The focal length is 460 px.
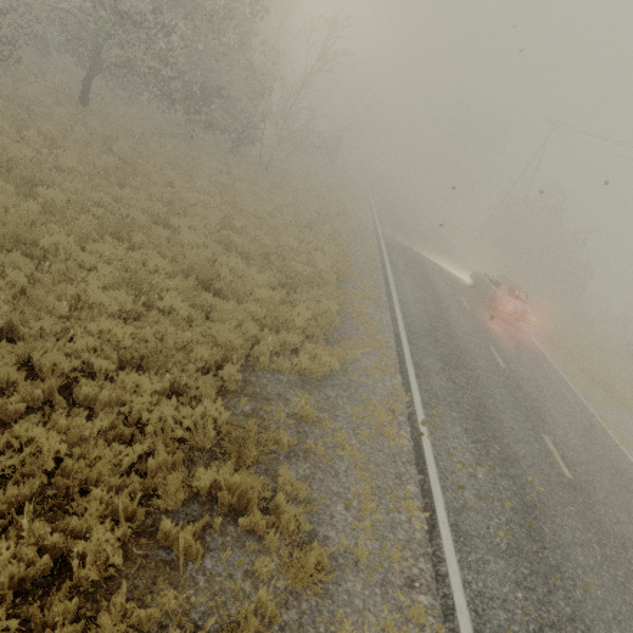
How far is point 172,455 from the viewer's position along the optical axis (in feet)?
20.0

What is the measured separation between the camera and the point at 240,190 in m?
19.5

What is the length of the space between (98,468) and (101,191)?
30.0 feet

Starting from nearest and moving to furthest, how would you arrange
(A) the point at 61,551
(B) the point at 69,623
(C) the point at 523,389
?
1. (B) the point at 69,623
2. (A) the point at 61,551
3. (C) the point at 523,389

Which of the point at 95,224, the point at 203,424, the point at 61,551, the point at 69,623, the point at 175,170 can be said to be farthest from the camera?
the point at 175,170

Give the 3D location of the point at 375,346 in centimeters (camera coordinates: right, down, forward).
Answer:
(156, 81, 1206)

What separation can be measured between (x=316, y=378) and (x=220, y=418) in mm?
3044

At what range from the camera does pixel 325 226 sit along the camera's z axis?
764 inches

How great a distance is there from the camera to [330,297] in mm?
12645

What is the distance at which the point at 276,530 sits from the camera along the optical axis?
568 centimetres

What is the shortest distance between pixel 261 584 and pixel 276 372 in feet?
14.4

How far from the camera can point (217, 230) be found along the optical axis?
14313mm

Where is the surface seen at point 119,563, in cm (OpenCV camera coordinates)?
(-189, 238, 437)

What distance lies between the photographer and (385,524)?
6.57 meters

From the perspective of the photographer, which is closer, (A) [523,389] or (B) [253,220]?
(A) [523,389]

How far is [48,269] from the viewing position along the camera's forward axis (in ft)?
27.9

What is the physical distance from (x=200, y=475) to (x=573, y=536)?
6.67 metres

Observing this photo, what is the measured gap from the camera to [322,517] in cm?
618

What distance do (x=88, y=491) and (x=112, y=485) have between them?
0.27 metres

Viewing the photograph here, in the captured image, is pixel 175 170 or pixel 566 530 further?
pixel 175 170

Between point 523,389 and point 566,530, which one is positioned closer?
point 566,530

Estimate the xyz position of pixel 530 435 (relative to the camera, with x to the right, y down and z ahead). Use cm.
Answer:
(512, 286, 1076)
